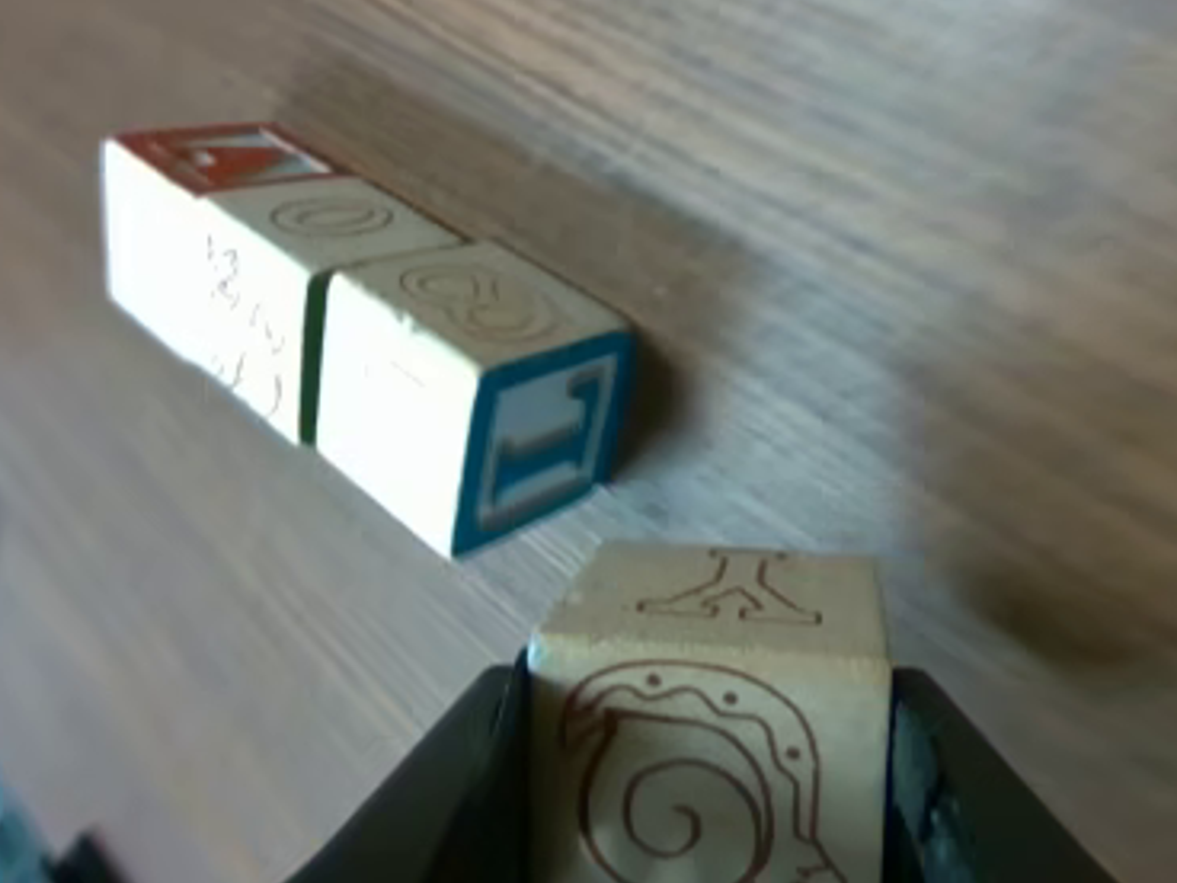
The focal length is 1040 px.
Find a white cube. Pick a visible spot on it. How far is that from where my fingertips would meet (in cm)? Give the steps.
Where the fingertips would meet: pixel (708, 717), depth ≈ 9.5 cm
White cube: pixel (474, 353), depth ≈ 12.7 cm
Ahead = object depth − fingertip depth = 12.7 − 9.5 = 3.2 cm
Right of the fingertips ≈ -2.9 cm
Down from the fingertips ≈ -3.3 cm
Straight-line distance = √(ahead² + right² + down²) = √(3.2² + (-2.9)² + (-3.3)²) = 5.4 cm
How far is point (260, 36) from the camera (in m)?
0.19
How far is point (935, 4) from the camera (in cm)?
11.0
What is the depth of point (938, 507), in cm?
12.4
